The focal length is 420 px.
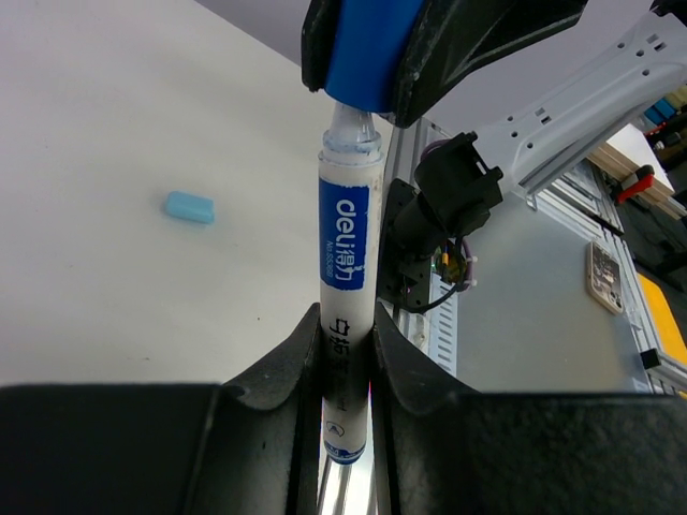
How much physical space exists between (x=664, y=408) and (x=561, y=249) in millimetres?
785

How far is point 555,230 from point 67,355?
75.5cm

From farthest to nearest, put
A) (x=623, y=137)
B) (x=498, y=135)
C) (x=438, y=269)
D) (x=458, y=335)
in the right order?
1. (x=623, y=137)
2. (x=438, y=269)
3. (x=458, y=335)
4. (x=498, y=135)

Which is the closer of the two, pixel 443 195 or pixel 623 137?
pixel 443 195

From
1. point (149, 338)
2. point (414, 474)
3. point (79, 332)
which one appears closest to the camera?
point (414, 474)

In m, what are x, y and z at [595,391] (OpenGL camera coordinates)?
(0.336, -0.181, -0.570)

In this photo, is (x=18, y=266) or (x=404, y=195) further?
(x=404, y=195)

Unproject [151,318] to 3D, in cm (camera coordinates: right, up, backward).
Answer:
(-15.7, -4.7, -33.2)

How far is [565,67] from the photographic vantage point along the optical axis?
650 millimetres

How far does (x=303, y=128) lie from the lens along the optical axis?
55.7 cm

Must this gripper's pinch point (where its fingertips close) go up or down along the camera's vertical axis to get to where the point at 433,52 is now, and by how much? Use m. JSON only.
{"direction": "up", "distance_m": 0.057}

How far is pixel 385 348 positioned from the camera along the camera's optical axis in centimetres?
10.1

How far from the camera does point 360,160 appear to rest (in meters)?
0.09

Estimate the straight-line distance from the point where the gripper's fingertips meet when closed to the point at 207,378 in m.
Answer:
0.22

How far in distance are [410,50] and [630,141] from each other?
121.5 centimetres

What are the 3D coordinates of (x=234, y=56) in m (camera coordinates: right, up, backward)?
(-0.156, 0.276, -0.568)

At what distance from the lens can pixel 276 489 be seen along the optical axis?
0.198 ft

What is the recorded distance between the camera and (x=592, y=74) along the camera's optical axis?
379 millimetres

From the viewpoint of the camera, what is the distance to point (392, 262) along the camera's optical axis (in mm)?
490

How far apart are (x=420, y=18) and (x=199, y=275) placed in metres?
0.34

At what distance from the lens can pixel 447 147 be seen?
42.5 centimetres

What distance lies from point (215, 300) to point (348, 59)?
0.32 m

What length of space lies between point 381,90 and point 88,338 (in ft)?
1.01

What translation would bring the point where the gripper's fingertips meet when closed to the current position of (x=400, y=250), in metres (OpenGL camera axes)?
(0.063, 0.029, -0.356)

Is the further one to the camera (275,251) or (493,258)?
(493,258)

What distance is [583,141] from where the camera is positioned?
0.70 metres

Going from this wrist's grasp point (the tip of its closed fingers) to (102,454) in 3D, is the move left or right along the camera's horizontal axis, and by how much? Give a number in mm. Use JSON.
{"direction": "left", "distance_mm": 17}
